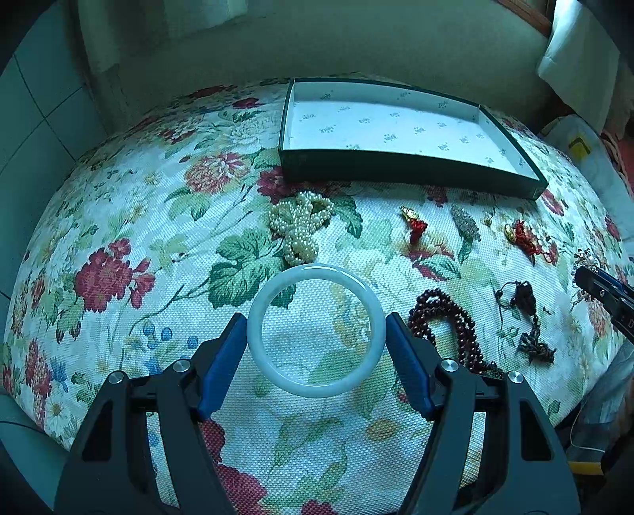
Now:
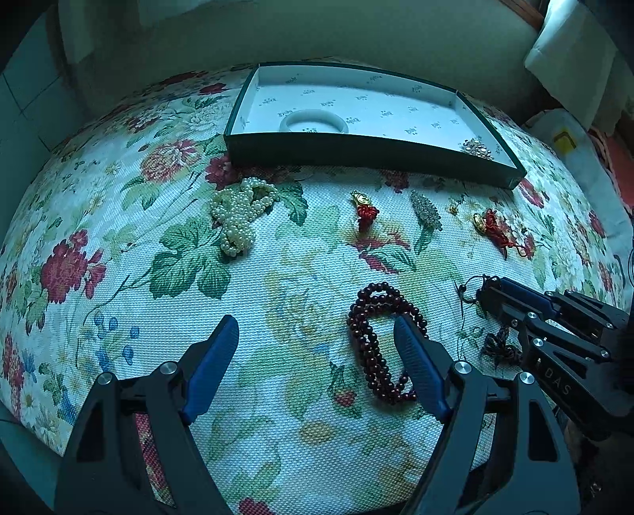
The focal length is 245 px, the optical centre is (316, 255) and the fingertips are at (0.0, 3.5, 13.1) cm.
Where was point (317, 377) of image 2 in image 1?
[383, 377]
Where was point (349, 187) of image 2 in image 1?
[397, 202]
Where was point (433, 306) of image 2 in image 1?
[477, 309]
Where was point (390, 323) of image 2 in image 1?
[442, 325]
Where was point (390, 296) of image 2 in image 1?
[443, 301]
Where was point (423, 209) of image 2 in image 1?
[463, 221]
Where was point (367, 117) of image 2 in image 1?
[402, 134]
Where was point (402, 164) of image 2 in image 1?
[440, 180]
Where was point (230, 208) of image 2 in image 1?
[292, 221]
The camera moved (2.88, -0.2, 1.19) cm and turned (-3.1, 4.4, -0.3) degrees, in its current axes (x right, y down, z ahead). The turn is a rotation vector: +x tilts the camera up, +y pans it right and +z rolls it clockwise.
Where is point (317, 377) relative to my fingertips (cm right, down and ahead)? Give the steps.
Same point in image 1: (383, 377)
Lens distortion: too large to triangulate
Depth by eye ~ 12.6 cm
Right of the camera ~ 0.1 cm
Down from the camera ~ 6.9 cm
From the fingertips = (right, down, depth) - fingertips = (0.1, 6.9, 12.6) - (0.0, 3.5, 13.1) = (0.1, 3.4, -0.5) cm
Between the fingers? no
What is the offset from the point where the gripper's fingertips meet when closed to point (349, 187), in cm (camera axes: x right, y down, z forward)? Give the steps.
Same point in image 1: (397, 202)
Lens distortion: too large to triangulate
Depth by eye ~ 19.6 cm
Right of the camera ~ 2.7 cm
Down from the camera ~ -5.7 cm
From the fingertips = (right, down, depth) - fingertips = (2.7, -5.7, 19.6) - (0.0, 3.5, 13.1) = (2.7, -9.2, 6.5) cm
Between the fingers? no
